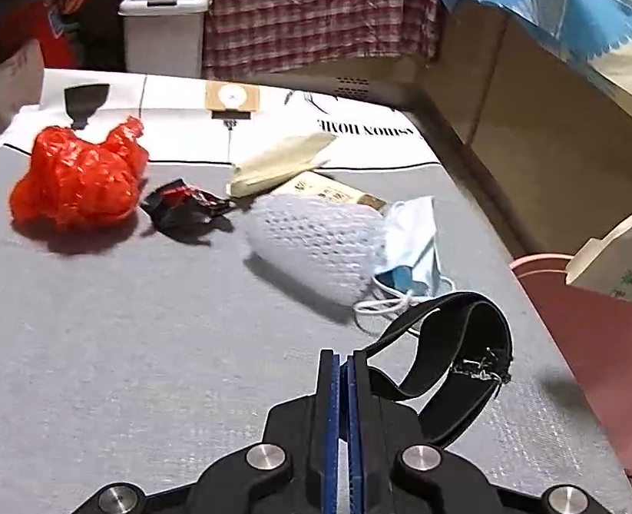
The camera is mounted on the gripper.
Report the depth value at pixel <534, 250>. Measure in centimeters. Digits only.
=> 80.8
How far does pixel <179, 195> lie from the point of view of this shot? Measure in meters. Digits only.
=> 0.341
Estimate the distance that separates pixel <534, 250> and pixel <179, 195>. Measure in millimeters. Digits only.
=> 688
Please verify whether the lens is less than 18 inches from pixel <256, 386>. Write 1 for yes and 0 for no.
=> 1
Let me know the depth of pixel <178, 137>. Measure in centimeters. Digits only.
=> 44.0
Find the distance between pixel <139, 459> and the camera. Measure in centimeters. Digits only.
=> 20.3
